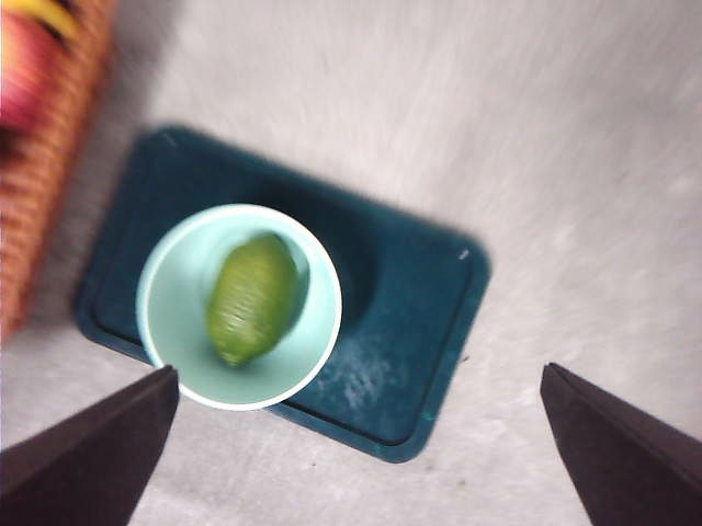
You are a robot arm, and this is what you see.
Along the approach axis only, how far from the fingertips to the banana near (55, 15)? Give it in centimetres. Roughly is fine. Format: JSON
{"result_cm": 25}
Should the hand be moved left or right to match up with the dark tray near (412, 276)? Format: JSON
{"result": "right"}
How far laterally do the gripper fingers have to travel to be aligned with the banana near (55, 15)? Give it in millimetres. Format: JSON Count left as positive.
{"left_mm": 194}
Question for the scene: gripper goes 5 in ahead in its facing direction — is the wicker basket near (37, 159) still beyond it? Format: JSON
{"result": true}
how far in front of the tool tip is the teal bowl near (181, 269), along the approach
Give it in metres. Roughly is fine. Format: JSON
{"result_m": 0.18}
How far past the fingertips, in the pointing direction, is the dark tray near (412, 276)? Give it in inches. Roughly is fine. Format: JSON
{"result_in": 8}
